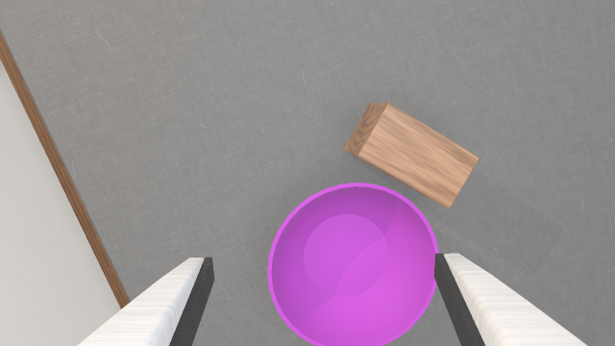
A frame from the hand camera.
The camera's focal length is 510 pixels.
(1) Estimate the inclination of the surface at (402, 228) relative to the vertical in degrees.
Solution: 43
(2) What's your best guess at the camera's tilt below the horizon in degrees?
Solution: 80
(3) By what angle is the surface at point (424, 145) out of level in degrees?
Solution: 0
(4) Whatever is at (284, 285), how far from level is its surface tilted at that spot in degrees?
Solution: 55
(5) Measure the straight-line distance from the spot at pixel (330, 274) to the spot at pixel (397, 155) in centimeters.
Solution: 12.1
